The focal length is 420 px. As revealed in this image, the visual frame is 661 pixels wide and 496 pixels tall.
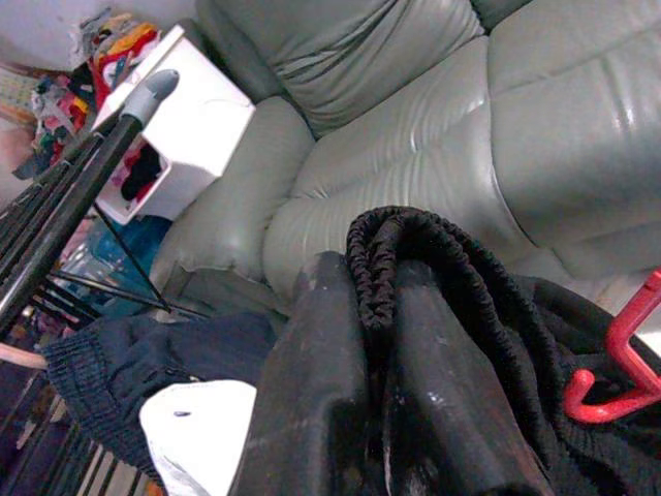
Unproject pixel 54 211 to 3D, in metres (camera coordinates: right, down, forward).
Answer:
(-0.207, -0.027, 0.310)

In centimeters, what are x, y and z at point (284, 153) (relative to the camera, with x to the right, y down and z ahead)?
(-11.4, -22.2, 98.7)

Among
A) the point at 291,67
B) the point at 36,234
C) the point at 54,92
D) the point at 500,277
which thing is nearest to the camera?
the point at 500,277

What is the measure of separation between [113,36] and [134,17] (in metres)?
0.111

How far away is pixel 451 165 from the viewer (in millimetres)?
613

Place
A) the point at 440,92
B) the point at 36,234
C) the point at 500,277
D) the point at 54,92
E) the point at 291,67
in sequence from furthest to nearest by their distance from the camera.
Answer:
the point at 54,92 → the point at 291,67 → the point at 440,92 → the point at 36,234 → the point at 500,277

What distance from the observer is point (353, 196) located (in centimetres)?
75.9

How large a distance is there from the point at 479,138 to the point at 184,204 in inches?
28.15

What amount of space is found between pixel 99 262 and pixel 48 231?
82.4cm

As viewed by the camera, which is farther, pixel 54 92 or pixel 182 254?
pixel 54 92

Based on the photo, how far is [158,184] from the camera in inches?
36.39

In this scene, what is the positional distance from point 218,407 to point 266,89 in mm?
985

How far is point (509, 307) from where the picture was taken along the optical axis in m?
0.095

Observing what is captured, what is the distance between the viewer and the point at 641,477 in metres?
0.104

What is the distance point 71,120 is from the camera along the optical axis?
131.6 cm

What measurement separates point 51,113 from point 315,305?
1.616 m

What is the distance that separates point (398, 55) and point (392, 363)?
916 millimetres

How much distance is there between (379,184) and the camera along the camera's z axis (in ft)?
2.377

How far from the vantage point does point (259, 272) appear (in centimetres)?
84.9

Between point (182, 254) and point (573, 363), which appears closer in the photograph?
point (573, 363)

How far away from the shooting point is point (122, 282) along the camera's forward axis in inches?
39.52

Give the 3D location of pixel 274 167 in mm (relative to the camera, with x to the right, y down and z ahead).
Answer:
(-133, -182, 954)

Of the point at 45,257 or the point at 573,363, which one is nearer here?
the point at 573,363
